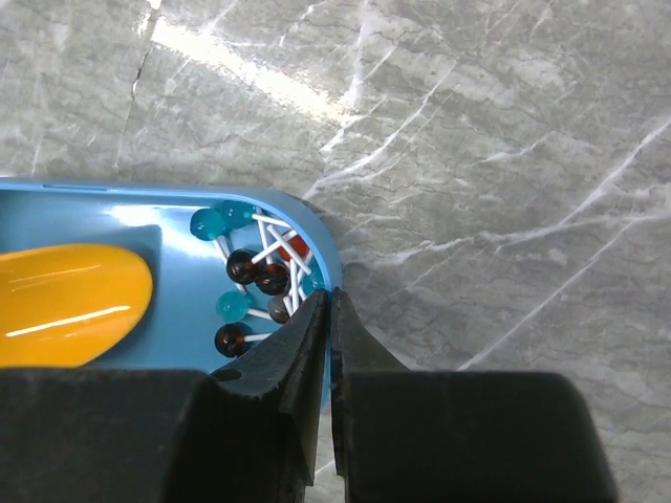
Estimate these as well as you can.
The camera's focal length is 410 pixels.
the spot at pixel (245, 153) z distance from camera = 181 mm
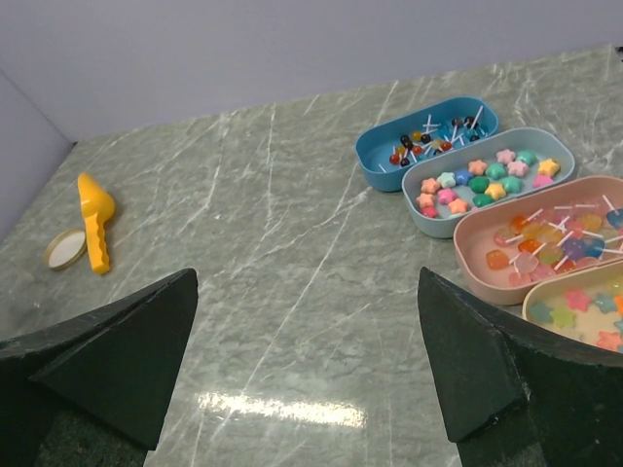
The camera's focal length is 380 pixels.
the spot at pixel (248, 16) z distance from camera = 644 mm
